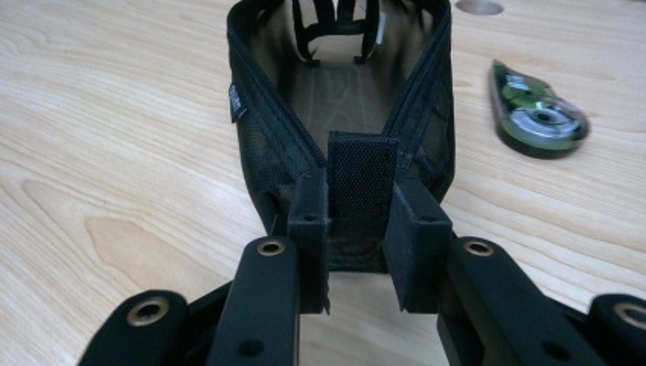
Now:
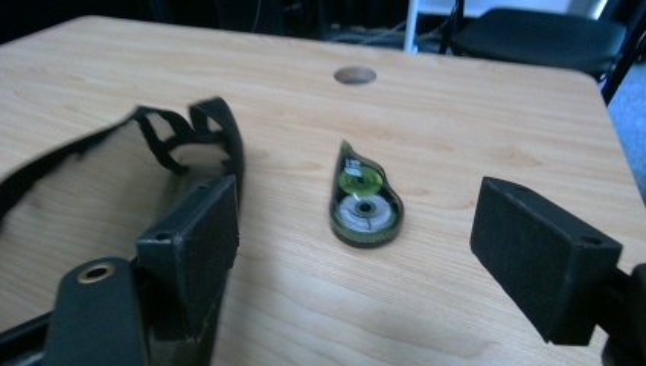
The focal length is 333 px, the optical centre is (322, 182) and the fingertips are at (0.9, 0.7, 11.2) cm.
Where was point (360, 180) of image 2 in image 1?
[529, 93]
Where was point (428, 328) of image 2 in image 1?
[638, 235]
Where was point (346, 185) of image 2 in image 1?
[513, 97]
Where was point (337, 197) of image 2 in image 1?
[506, 107]
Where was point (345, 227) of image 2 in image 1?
[528, 133]
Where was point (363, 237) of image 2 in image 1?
[550, 143]
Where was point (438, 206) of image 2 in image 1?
[614, 128]
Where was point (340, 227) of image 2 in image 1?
[522, 133]
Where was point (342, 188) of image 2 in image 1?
[508, 100]
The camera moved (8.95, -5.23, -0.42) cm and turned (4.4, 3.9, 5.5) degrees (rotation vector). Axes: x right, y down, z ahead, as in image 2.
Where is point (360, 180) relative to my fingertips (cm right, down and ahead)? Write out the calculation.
Same point in image 1: (529, 93)
Lens distortion: small
Without the rotation = (529, 93) rotated by (-4.4, -3.9, -5.5) degrees = (488, 105)
Parallax in x = 488 − 360 = 128 px
Pixels from centre = 488 − 322 = 166 px
Depth = (focal length × move right − pixels from centre × move ahead) / parallax = (333 × 8.95 − 166 × (-0.42)) / 128 = (2980.35 − (-69.72)) / 128 = 3050.07 / 128 = 23.8 cm
Right of the camera = (x − centre x) × depth / focal length = (360 − 322) × 23.8 / 333 = 2.7 cm
Down from the camera = (y − centre y) × depth / focal length = (180 − 182) × 23.8 / 333 = -0.1 cm
From the fingertips = (right, down, depth) − fingertips = (2.7, -0.1, 23.8) − (0.9, 0.7, 11.2) = (1.8, -0.8, 12.6) cm
Between the fingers? no
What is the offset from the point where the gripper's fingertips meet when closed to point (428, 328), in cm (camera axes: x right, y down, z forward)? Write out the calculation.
Same point in image 1: (638, 235)
Lens distortion: small
Without the rotation = (638, 235) rotated by (-4.4, -3.9, -5.5) degrees = (605, 229)
Parallax in x = 605 − 428 = 177 px
Pixels from centre = 605 − 322 = 283 px
Depth = (focal length × move right − pixels from centre × move ahead) / parallax = (333 × 8.95 − 283 × (-0.42)) / 177 = (2980.35 − (-118.86)) / 177 = 3099.21 / 177 = 17.5 cm
Right of the camera = (x − centre x) × depth / focal length = (428 − 322) × 17.5 / 333 = 5.6 cm
Down from the camera = (y − centre y) × depth / focal length = (328 − 182) × 17.5 / 333 = 7.7 cm
From the fingertips = (right, down, depth) − fingertips = (5.6, 7.7, 17.5) − (0.9, 0.7, 11.2) = (4.7, 7.0, 6.3) cm
Between the fingers? no
